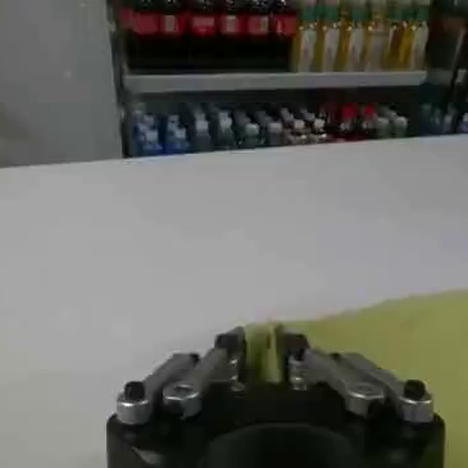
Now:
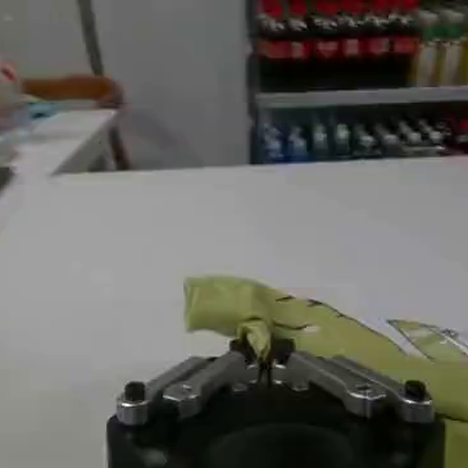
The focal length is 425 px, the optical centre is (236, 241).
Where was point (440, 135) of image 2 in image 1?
[322, 122]
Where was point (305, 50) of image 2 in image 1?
[179, 25]
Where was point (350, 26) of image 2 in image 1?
[227, 1]
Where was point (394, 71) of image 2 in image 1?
[274, 53]
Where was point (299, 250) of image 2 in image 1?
[222, 284]
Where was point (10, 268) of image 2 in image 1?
out of view
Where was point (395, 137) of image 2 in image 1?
[278, 125]
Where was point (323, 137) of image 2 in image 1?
[205, 126]
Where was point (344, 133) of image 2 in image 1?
[226, 122]
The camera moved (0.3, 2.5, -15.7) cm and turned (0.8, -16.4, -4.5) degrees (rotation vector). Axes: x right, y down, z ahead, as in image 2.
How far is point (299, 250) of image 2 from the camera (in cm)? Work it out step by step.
Match in image 1: (222, 284)
Lens distortion: small
With the camera's turn undone = (222, 284) rotated by (-0.8, 16.4, 4.5) degrees = (342, 295)
Disparity in y = 295 - 250 = 45 px
Pixels from centre = 295 - 241 = 54 px
Depth = (focal length · move down - pixels from centre · move ahead) / disparity = (425 · 2.5 - 54 · (-15.7)) / 45 = (1062.5 - (-847.8)) / 45 = 1910.3 / 45 = 42.5 cm
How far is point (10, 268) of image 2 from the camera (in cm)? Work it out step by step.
Match in image 1: out of view, so can't triangulate
Depth ≈ 42.0 cm
